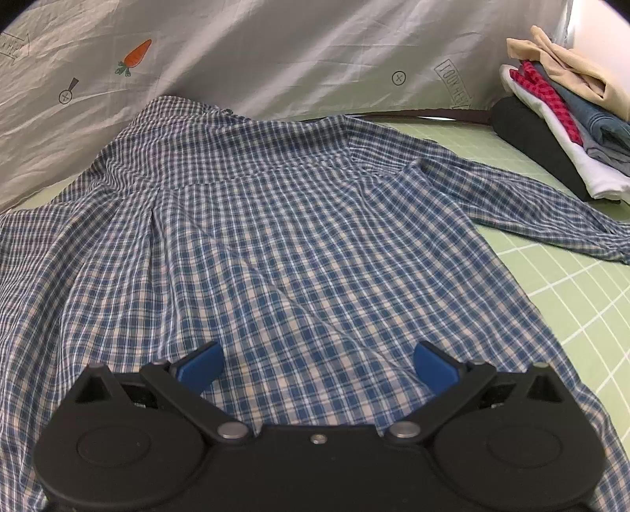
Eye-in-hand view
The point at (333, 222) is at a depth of 22.8 cm.
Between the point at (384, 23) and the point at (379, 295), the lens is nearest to the point at (379, 295).
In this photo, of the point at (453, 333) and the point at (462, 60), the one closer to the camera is the point at (453, 333).
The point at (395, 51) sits 37.0 cm from the camera.
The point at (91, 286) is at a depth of 17.6 cm.
